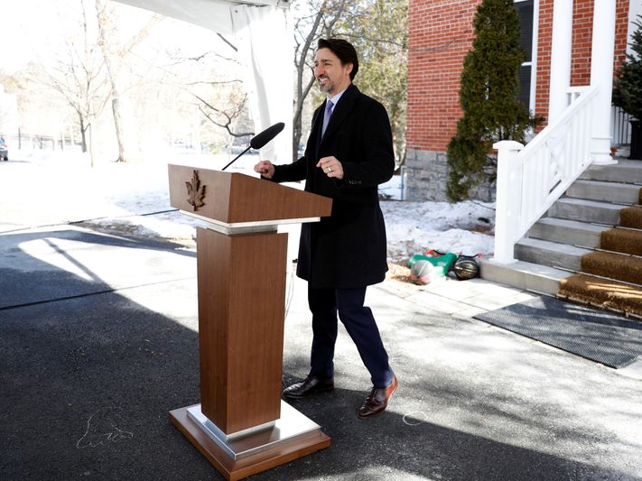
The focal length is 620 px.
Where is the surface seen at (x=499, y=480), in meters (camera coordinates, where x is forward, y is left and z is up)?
(2.75, -0.80, -1.07)

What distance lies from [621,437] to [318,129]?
2.24 m

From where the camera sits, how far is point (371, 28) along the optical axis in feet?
50.8

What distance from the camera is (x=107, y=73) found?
2690cm

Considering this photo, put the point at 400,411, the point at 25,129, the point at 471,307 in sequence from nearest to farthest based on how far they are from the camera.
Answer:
the point at 400,411 < the point at 471,307 < the point at 25,129

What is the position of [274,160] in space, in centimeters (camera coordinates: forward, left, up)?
(640, 49, 83)

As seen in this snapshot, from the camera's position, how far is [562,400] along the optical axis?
3631 mm

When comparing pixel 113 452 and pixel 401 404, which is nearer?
pixel 113 452

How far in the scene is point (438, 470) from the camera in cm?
284

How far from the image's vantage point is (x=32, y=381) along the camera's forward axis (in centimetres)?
389

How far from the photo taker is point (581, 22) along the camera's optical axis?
909cm

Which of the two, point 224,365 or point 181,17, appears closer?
point 224,365

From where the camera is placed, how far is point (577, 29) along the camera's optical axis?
9.13m

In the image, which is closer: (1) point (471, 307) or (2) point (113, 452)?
(2) point (113, 452)

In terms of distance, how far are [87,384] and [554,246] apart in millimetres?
4741

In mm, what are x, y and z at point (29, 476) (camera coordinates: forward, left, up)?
(2772, 1305, -1058)

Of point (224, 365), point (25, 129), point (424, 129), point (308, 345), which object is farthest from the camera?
point (25, 129)

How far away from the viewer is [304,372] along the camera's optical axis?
13.4 feet

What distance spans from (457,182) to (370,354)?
6.07 meters

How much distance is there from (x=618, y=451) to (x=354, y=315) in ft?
4.76

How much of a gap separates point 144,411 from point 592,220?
16.9ft

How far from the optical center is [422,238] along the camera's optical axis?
28.8 feet

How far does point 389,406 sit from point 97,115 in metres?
24.5
